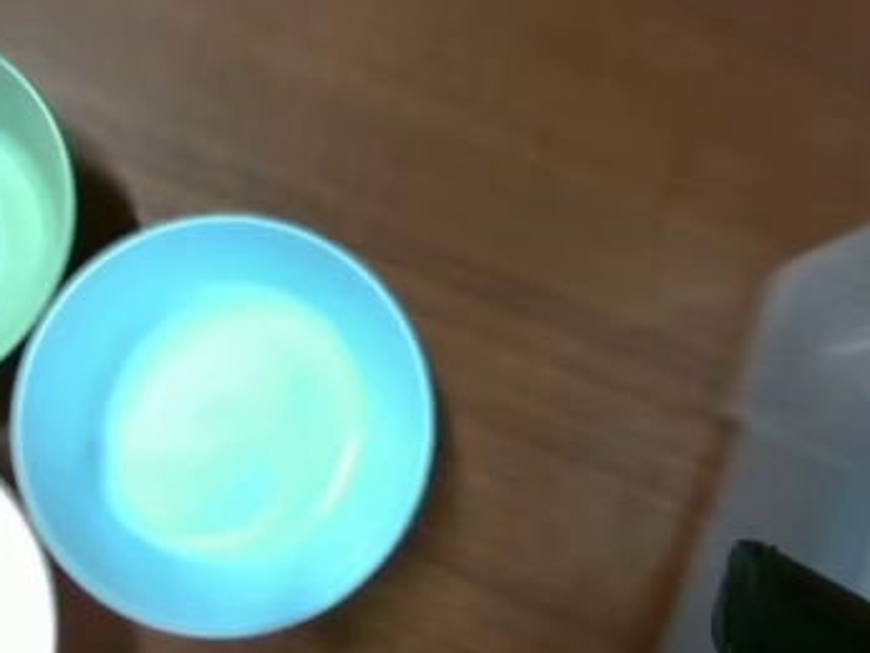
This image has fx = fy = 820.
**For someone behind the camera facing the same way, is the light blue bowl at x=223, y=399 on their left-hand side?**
yes

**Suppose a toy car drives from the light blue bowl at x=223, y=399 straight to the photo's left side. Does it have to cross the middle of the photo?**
no

